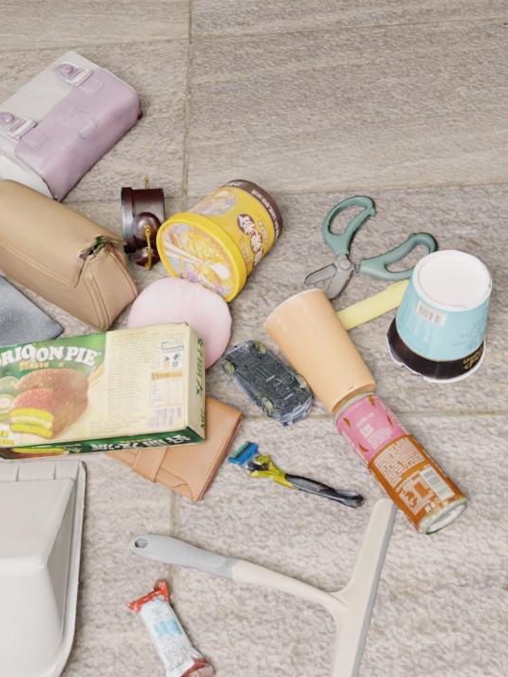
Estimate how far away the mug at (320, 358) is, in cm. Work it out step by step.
Edges: (286, 299), (346, 401)
Actual size across the view ≈ 12.8 cm
Apparent size = √((346 − 286)² + (401 − 299)²) = 118 px
Focal length ≈ 860 px
Depth = focal length × actual size ÷ apparent size = 860 × 12.8 ÷ 118 = 93.3 cm
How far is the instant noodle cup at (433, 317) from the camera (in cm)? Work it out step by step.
Edges: (440, 250), (440, 383)
Actual size across the view ≈ 14.2 cm
Apparent size = 383 − 250 = 133 px
Depth = focal length × actual size ÷ apparent size = 860 × 14.2 ÷ 133 = 91.8 cm
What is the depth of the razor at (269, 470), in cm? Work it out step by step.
Edges: (237, 449), (357, 507)
Actual size across the view ≈ 13.6 cm
Apparent size = √((357 − 237)² + (507 − 449)²) = 133 px
Depth = focal length × actual size ÷ apparent size = 860 × 13.6 ÷ 133 = 87.9 cm
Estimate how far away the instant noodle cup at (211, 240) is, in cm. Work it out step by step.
Edges: (252, 182), (184, 279)
Actual size across the view ≈ 14.1 cm
Apparent size = √((252 − 184)² + (279 − 182)²) = 118 px
Depth = focal length × actual size ÷ apparent size = 860 × 14.1 ÷ 118 = 102.8 cm
